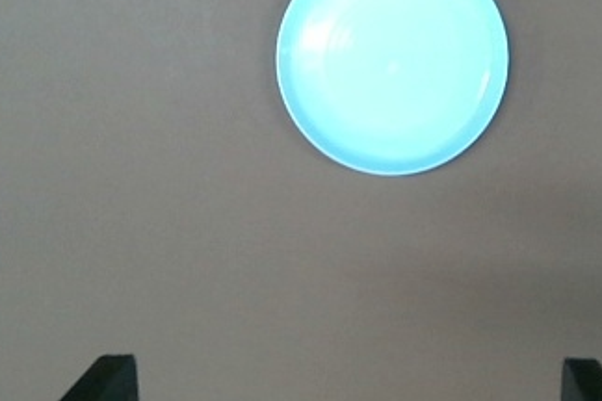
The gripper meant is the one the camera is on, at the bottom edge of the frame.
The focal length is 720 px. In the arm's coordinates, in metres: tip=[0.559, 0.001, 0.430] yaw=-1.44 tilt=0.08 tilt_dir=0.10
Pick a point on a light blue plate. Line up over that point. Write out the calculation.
Light blue plate: pixel (394, 39)
Spot straight below the gripper: (382, 195)
Offset right in the image ≈ 0.013 m
Offset up in the image ≈ 0.127 m
Image right, in the arm's axes = (cos(yaw), sin(yaw)) = (cos(-1.44), sin(-1.44)) = (0.130, -0.991)
Image up, in the arm's axes = (-sin(yaw), cos(yaw)) = (0.991, 0.130)
Move = offset right · image right + offset up · image up = 0.013 · (0.130, -0.991) + 0.127 · (0.991, 0.130) = (0.128, 0.004) m
Target = tip + move = (0.559, 0.001) + (0.128, 0.004) = (0.687, 0.005) m
Length of the move = √(0.128² + 0.004²) = 0.128 m
Lined up already (within 0.02 m)? 0.128 ≥ 0.02, so no
